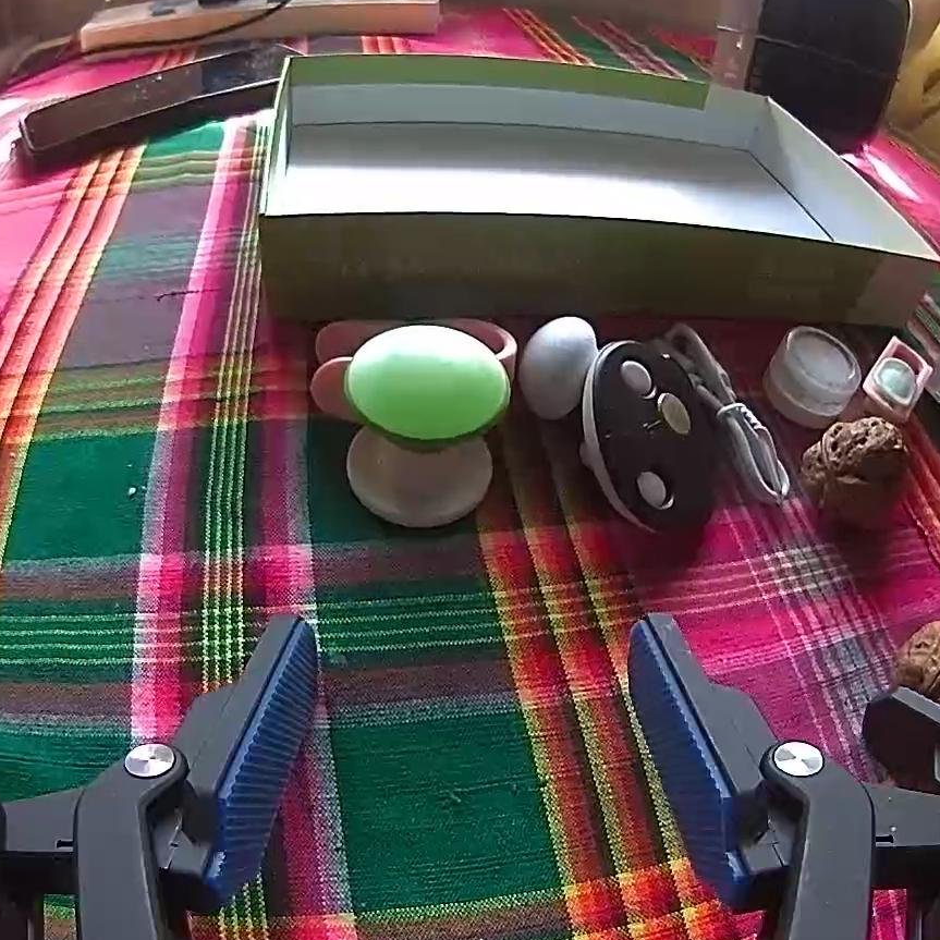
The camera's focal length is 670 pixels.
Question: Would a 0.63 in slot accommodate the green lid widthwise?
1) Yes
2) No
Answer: 2

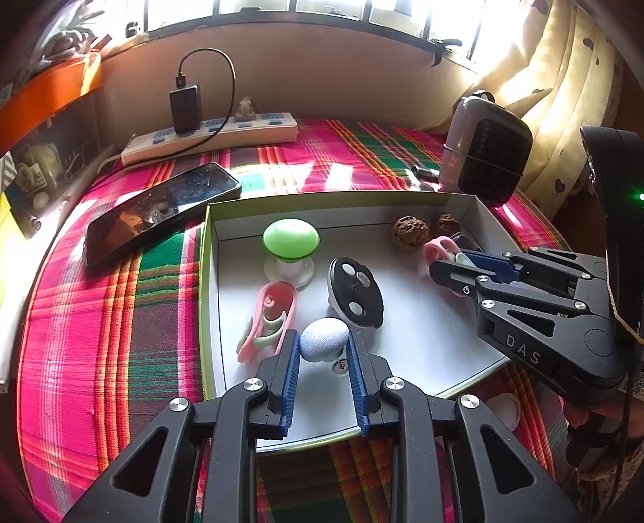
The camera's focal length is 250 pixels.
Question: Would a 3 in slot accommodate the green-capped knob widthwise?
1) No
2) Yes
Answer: 2

